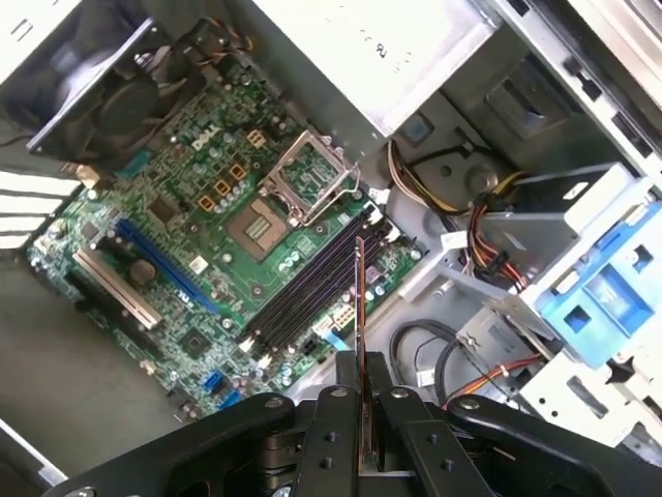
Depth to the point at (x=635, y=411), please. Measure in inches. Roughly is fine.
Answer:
9 inches
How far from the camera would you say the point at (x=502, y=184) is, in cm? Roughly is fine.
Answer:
32 centimeters
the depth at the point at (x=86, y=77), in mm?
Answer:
200 millimeters
